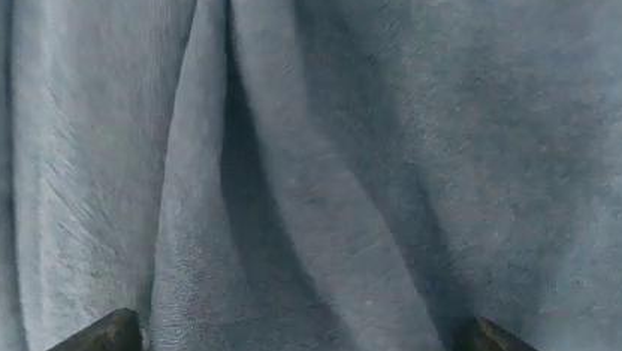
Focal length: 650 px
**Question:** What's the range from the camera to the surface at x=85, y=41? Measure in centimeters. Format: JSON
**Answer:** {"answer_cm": 11.8}

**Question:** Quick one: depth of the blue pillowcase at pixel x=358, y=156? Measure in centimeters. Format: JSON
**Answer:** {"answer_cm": 12.2}

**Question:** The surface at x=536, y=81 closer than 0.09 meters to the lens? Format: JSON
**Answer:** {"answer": false}

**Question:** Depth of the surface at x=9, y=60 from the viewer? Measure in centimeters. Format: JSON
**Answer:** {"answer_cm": 13.1}

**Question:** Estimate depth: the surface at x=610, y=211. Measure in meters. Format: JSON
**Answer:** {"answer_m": 0.124}

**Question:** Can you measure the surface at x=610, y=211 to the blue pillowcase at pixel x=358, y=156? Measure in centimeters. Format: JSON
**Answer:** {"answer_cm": 5.0}

